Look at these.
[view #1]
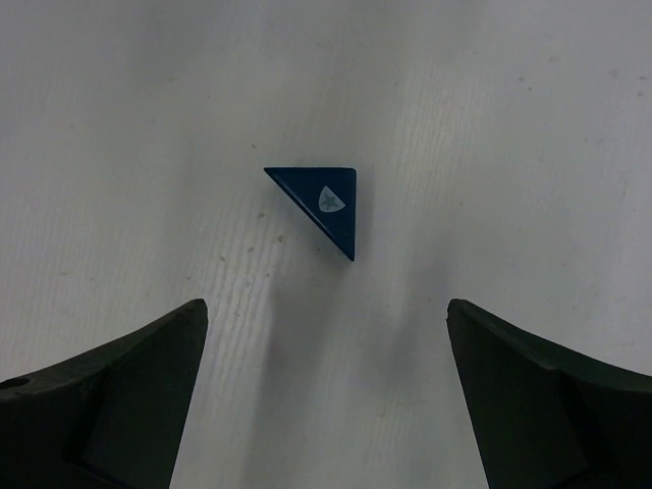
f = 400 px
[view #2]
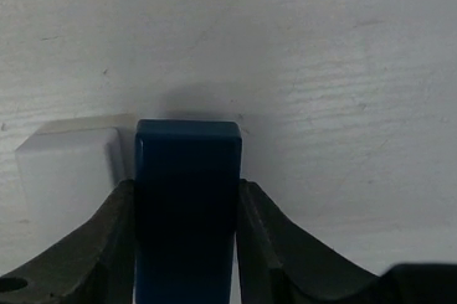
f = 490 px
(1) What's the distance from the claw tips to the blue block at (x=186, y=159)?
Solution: 0.017 m
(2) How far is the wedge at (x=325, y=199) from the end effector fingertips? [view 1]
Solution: 0.045 m
